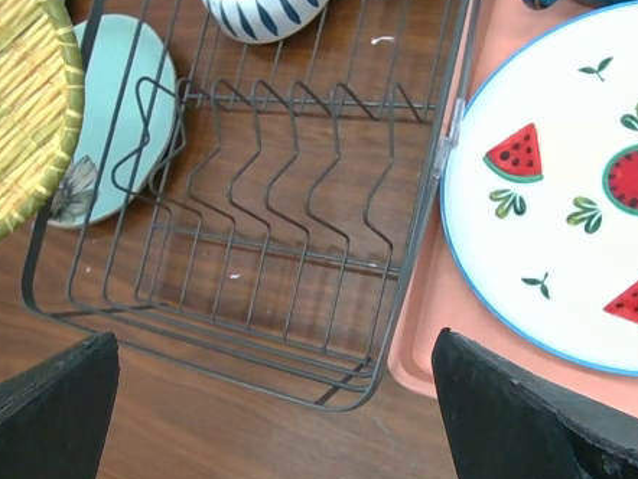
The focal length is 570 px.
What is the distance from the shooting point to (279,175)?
434mm

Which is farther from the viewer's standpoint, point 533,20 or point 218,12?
point 218,12

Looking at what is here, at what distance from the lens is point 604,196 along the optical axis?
0.327m

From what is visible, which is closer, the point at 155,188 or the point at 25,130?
the point at 25,130

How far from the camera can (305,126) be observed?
43.9 cm

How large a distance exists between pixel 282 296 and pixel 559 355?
19.0 centimetres

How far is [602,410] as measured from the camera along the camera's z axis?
0.307 feet

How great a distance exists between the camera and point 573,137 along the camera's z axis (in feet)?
1.116

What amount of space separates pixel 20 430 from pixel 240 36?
0.392 meters

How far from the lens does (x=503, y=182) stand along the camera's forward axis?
348mm

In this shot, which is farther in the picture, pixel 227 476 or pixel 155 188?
pixel 155 188

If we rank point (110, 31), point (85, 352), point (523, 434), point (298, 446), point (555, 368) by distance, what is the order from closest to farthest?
point (523, 434) < point (85, 352) < point (555, 368) < point (298, 446) < point (110, 31)

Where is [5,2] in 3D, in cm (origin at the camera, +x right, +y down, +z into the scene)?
(-15.0, -11.3, 26.5)

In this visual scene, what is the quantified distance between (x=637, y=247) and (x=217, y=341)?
28.3 centimetres

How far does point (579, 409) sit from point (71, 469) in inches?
3.78

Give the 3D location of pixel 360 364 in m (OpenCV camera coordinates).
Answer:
(0.027, 0.084, 0.381)

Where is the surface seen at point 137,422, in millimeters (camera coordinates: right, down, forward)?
(-146, 147, 440)

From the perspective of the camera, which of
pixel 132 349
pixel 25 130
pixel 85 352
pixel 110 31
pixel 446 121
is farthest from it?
pixel 110 31

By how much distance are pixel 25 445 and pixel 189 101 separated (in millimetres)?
425

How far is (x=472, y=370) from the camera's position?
0.396 ft

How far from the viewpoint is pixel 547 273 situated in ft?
1.075

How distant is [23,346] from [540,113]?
0.467m

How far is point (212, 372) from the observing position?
38.7cm
